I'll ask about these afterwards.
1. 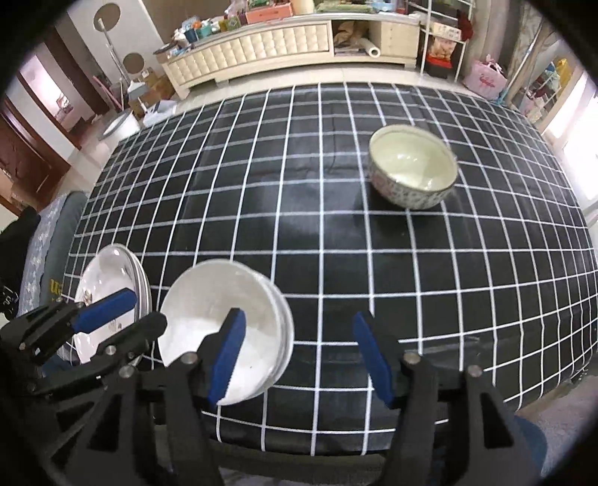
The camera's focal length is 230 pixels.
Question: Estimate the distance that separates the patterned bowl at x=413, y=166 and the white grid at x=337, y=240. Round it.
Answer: 14 centimeters

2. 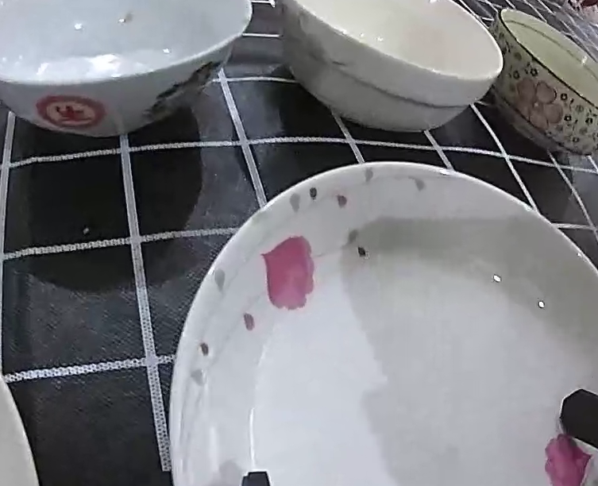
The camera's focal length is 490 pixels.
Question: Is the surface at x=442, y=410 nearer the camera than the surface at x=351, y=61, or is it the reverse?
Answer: The surface at x=442, y=410

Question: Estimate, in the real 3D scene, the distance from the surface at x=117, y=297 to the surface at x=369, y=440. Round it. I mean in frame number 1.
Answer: 25 centimeters

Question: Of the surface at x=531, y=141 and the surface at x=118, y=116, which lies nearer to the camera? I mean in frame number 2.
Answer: The surface at x=118, y=116

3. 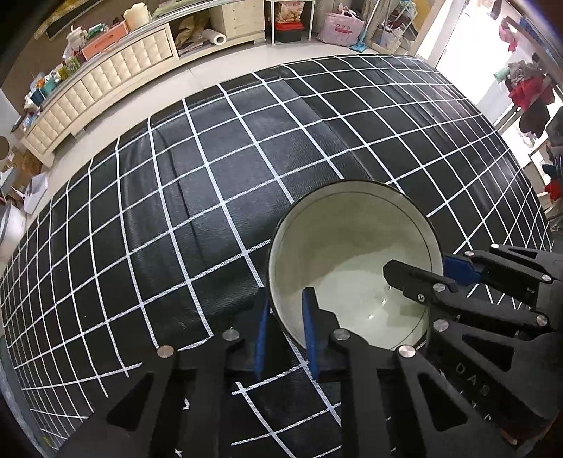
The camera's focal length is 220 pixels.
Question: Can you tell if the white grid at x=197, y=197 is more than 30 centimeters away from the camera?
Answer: No

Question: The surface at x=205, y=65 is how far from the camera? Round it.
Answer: 91 centimeters

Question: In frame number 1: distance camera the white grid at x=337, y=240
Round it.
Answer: 24 centimeters

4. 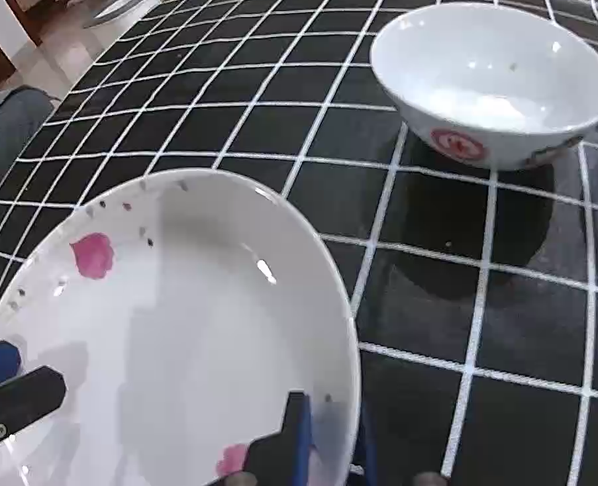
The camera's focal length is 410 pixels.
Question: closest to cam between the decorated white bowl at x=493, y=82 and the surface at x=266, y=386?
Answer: The surface at x=266, y=386

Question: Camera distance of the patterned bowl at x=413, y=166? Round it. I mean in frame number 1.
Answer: 25 centimeters

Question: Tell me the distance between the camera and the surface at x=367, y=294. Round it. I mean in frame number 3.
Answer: 14 centimeters

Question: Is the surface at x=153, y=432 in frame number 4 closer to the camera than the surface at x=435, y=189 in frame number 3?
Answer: Yes

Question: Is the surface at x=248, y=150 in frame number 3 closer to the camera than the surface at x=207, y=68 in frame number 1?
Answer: Yes

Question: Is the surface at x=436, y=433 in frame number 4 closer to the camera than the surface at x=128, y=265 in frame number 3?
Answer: Yes

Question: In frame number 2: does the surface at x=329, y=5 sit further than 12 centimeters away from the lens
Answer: Yes

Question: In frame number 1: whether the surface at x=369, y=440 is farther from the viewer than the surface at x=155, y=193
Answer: No

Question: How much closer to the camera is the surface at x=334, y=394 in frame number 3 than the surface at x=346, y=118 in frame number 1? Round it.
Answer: 18 centimeters

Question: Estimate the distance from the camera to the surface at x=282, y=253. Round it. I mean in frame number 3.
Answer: 12 centimeters

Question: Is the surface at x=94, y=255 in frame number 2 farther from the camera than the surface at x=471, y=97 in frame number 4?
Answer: No

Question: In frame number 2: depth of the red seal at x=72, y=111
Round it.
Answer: 15 centimeters

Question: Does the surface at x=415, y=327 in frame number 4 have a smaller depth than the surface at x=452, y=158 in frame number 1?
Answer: Yes

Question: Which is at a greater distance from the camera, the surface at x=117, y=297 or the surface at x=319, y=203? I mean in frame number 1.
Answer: The surface at x=319, y=203

